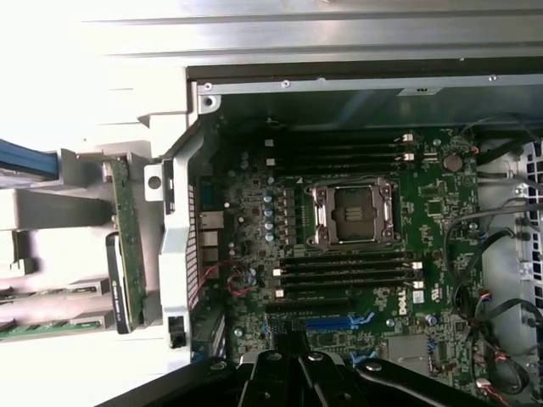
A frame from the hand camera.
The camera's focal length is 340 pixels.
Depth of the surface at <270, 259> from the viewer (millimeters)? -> The depth is 358 millimeters.
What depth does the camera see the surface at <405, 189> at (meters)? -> About 0.364 meters from the camera.
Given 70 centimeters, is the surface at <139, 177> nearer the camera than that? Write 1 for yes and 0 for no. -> 1
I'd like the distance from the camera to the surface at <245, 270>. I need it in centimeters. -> Close to 35.6 centimeters.
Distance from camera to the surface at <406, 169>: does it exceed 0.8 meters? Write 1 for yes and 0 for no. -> 0
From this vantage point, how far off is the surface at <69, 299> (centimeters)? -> Estimated at 36.5 centimeters.
